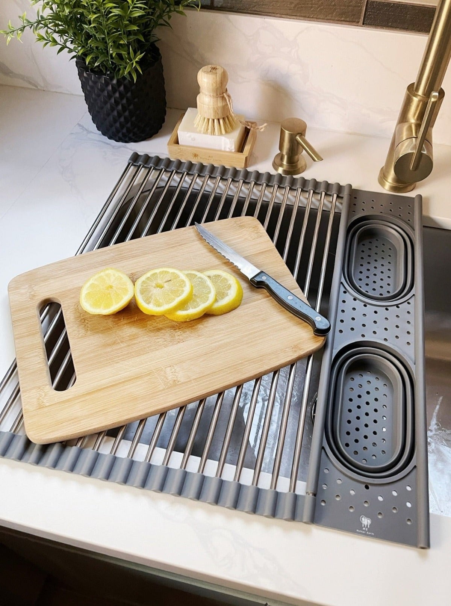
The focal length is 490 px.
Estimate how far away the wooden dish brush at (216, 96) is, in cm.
90.5
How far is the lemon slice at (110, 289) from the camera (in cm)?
72.1
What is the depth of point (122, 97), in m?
0.962
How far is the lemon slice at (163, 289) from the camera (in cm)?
71.6
